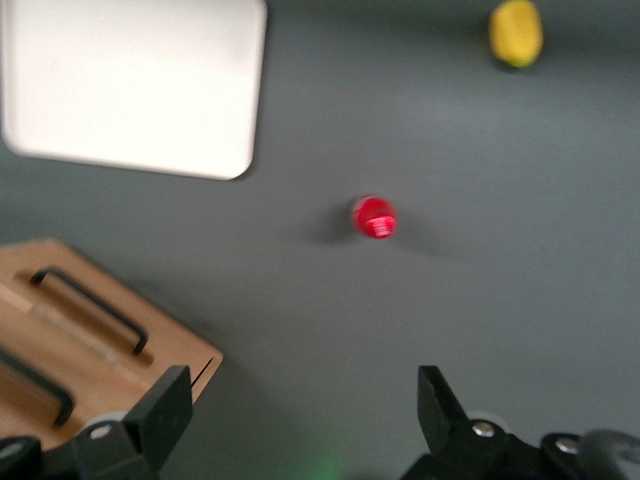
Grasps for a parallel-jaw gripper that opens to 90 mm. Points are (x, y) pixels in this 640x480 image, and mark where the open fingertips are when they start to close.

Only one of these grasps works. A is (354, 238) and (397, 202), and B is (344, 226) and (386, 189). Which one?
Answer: A

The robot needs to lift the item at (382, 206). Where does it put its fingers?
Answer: [[357, 237], [394, 203]]

